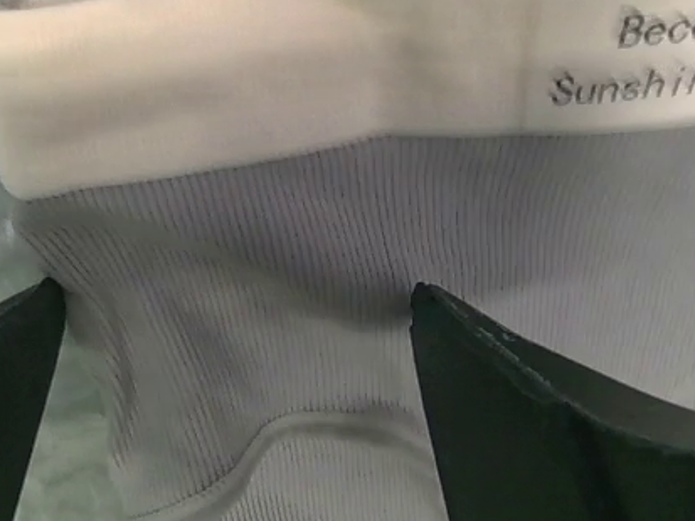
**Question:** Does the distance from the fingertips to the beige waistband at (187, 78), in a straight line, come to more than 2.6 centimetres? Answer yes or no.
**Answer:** yes

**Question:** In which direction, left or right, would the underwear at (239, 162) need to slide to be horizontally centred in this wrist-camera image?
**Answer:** right

